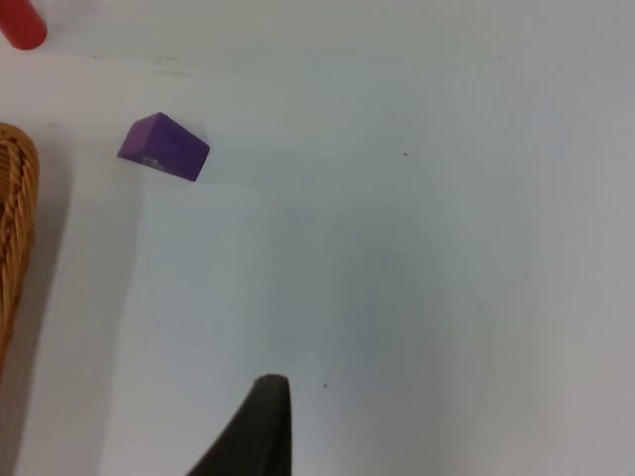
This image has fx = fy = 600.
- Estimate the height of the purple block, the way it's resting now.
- 31 mm
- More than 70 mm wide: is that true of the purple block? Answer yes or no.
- no
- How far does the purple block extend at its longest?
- 56 mm
